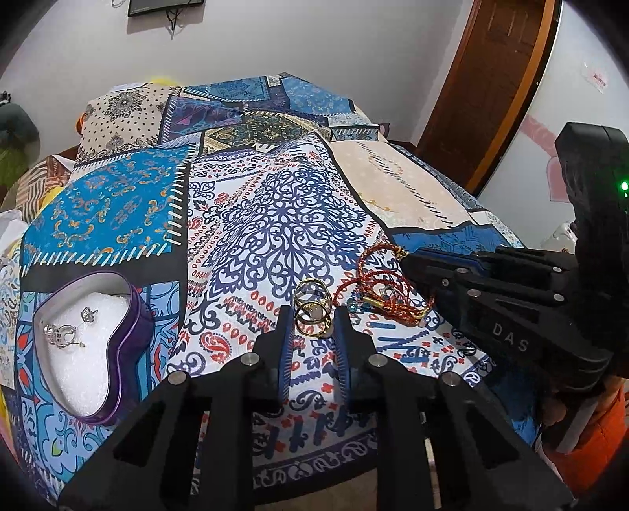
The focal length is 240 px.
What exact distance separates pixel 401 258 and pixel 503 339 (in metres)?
0.09

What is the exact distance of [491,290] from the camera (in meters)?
0.10

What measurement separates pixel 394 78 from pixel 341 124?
1.45 m

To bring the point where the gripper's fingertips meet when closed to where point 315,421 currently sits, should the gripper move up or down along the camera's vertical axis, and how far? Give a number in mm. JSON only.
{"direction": "down", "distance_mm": 35}

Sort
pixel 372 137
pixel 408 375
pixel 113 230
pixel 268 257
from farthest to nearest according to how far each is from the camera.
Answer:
pixel 372 137, pixel 113 230, pixel 268 257, pixel 408 375

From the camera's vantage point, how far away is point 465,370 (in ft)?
0.32

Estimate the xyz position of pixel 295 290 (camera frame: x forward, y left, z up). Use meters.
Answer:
(0.133, 0.011, -0.021)

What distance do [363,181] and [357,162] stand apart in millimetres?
62

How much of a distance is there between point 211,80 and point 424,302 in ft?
4.81

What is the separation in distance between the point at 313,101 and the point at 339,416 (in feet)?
2.36

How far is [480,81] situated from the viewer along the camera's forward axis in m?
1.14

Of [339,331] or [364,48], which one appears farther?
[364,48]

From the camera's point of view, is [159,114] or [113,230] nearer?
[113,230]

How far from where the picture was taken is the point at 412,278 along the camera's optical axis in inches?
5.94

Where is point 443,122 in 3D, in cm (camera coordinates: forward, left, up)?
(160.7, -107.9, 110.5)

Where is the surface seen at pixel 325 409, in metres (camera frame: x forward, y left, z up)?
(0.087, -0.004, -0.067)

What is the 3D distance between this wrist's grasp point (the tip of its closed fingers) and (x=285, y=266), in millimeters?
34

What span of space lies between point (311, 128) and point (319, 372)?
0.45m

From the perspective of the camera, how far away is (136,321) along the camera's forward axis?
4.39 inches

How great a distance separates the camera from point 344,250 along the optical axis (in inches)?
6.16

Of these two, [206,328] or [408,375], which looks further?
[206,328]

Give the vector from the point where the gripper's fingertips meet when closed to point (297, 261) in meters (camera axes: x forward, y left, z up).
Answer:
(0.014, 0.010, 0.030)

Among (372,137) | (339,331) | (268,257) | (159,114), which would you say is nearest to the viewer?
(339,331)

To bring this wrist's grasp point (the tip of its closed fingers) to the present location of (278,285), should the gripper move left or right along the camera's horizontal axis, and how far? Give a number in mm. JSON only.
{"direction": "left", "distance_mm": 20}

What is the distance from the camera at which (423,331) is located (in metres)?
0.12

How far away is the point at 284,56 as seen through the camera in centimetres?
105.5

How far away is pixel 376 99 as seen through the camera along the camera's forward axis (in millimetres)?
1534
